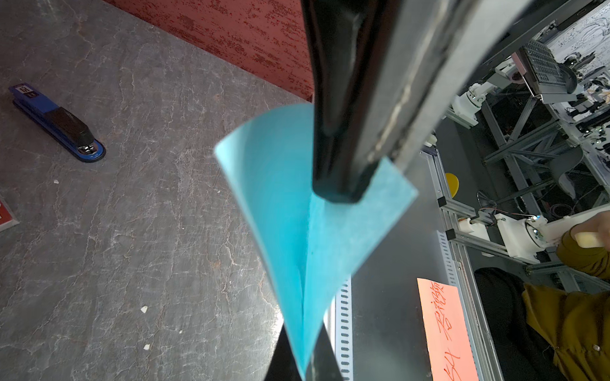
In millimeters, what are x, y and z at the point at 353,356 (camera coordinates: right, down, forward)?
(95, 305, 443)

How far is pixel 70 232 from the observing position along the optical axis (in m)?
0.340

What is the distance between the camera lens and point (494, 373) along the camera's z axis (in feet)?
1.865

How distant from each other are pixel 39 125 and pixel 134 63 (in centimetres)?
22.2

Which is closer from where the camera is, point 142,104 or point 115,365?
point 115,365

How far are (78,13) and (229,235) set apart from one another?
1.959 feet

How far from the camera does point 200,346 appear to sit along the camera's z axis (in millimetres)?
350

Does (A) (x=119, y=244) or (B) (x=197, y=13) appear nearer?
(A) (x=119, y=244)

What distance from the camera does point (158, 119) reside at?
477 millimetres

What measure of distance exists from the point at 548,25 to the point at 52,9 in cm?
88.4

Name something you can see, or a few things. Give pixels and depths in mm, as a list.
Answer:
- blue stapler [56, 123]: 347 mm

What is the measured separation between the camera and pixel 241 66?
0.679 m

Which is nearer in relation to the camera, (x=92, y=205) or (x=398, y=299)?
(x=92, y=205)

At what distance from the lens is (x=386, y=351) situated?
47.5cm

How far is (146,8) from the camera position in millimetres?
567

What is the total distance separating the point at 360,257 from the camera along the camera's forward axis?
54 mm

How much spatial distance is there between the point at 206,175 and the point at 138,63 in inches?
12.18

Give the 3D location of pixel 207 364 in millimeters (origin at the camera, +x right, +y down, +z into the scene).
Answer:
(-150, 252, 346)
